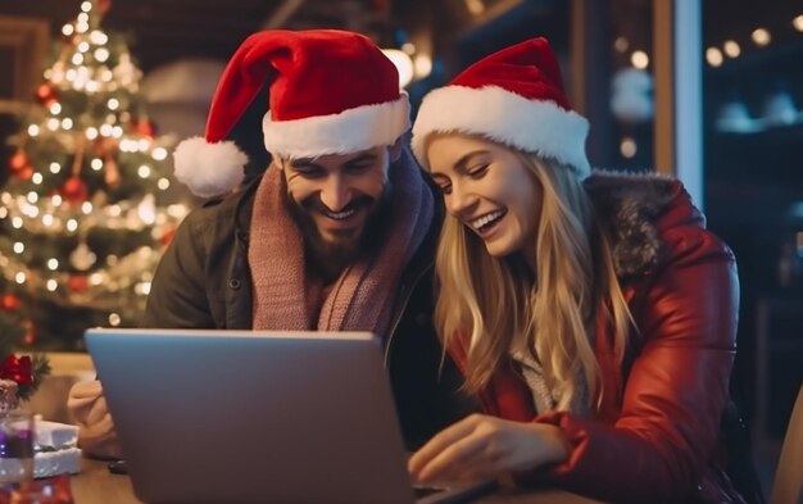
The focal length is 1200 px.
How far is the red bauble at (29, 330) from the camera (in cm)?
484.2
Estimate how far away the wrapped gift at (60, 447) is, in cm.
161.0
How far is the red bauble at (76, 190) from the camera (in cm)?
493.8
